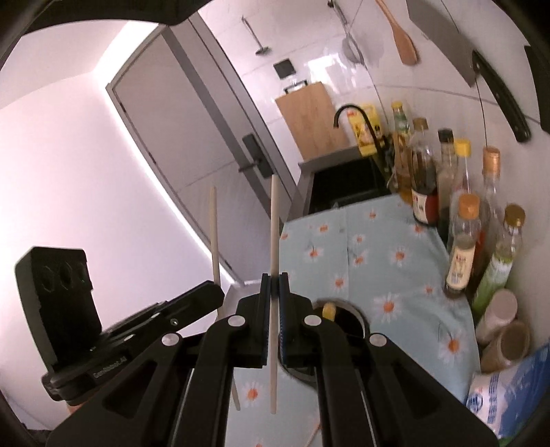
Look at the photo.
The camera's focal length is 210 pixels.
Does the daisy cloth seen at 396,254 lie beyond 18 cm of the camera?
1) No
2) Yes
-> 2
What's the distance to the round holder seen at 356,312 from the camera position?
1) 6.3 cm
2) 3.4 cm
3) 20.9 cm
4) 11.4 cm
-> 3
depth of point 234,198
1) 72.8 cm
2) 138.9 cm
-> 2
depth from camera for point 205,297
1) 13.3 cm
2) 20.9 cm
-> 1
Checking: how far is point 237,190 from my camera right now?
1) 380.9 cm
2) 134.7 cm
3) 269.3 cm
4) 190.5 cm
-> 2
